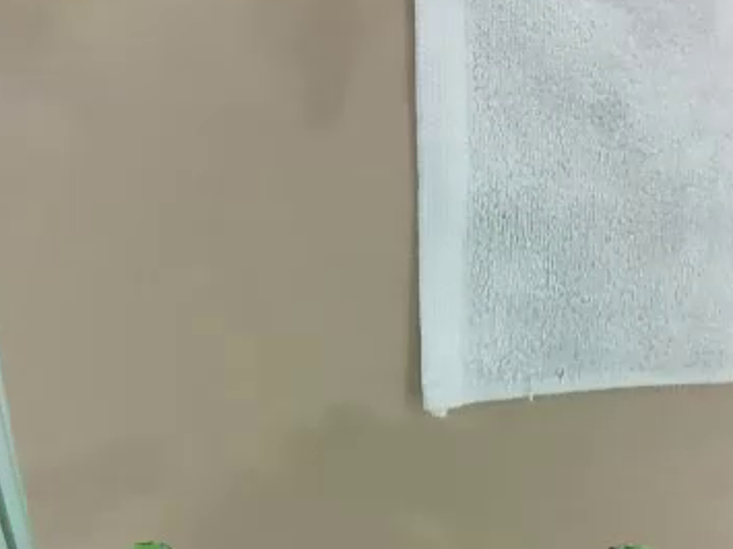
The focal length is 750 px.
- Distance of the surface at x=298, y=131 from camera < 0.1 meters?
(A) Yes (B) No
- B
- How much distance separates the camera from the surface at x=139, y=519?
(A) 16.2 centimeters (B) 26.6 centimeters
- B
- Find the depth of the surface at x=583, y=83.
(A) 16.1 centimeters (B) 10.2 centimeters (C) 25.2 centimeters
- C
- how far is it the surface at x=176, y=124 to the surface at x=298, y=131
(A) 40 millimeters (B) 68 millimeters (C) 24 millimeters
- A
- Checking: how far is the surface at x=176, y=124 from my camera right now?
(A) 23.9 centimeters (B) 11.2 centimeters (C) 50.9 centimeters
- A
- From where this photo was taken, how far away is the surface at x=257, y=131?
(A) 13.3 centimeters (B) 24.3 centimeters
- B
